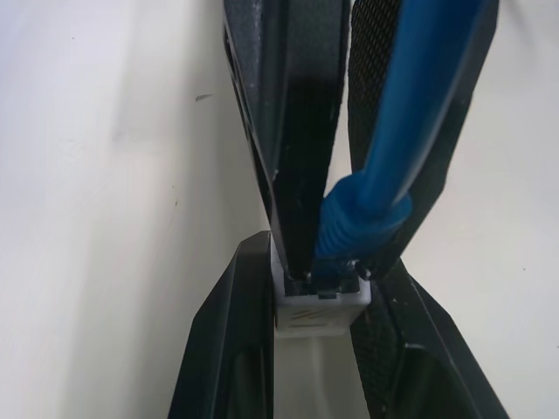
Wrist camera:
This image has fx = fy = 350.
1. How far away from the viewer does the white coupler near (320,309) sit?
Approximately 2.8 inches
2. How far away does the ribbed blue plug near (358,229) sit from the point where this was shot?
Approximately 2.1 inches
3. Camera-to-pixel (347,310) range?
Approximately 2.8 inches
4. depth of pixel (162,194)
Approximately 4.8 inches
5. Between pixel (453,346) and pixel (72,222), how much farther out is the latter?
Approximately 2.3 inches
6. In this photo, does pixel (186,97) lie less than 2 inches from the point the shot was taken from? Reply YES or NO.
NO
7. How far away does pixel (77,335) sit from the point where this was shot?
Approximately 4.0 inches
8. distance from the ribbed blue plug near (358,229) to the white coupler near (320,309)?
Approximately 1.0 inches
